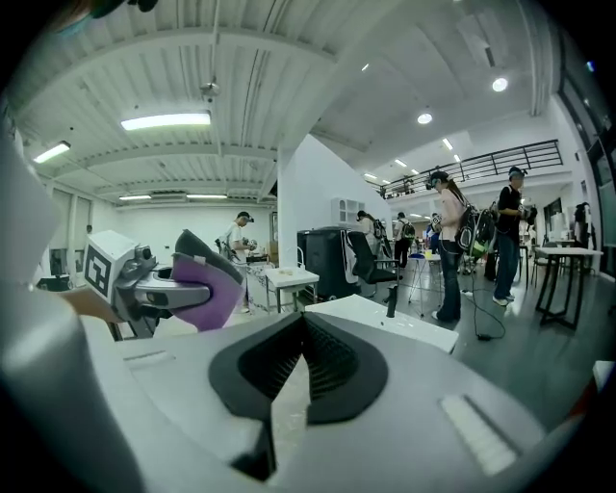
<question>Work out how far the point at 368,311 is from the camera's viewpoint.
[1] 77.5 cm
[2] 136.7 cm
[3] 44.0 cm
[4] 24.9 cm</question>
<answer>1</answer>
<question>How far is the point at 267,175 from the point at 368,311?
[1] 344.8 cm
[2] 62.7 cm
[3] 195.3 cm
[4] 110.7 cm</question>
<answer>1</answer>
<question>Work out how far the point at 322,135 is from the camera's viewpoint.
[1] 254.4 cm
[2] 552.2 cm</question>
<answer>2</answer>
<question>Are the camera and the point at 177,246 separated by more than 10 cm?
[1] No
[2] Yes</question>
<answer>2</answer>
